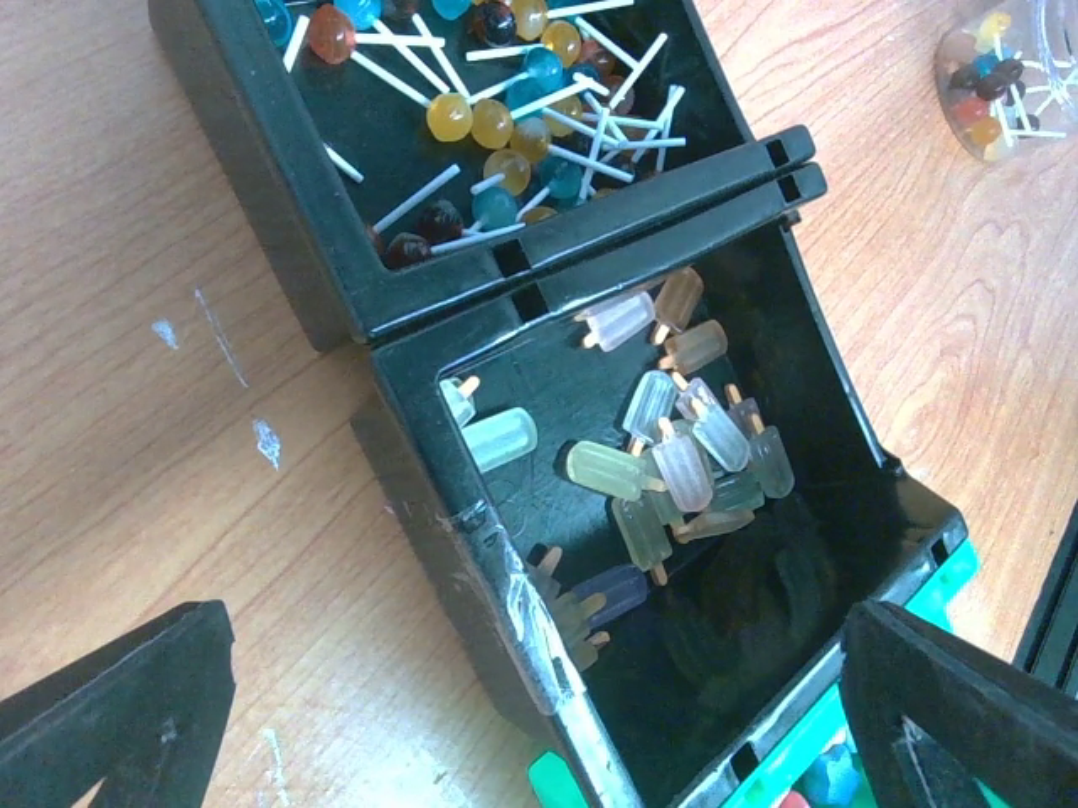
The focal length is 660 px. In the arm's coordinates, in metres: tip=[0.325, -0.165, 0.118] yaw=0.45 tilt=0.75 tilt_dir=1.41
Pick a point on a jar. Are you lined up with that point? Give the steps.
Jar: at (1004, 66)
Going straight down, the gripper lands at: (363, 579)
Offset right in the image ≈ 0.316 m
Offset up in the image ≈ 0.250 m
Image right, in the arm's axes = (cos(yaw), sin(yaw)) = (cos(0.45), sin(0.45)) = (0.900, 0.435)
Image up, in the arm's axes = (-sin(yaw), cos(yaw)) = (-0.435, 0.900)
Move = offset right × image right + offset up × image up = 0.316 × (0.900, 0.435) + 0.250 × (-0.435, 0.900) = (0.176, 0.362) m
Target = tip + move = (0.325, -0.165) + (0.176, 0.362) = (0.501, 0.197) m
Distance to move = √(0.176² + 0.362²) = 0.403 m
Lined up (within 0.02 m)? 0.403 ≥ 0.02, so no
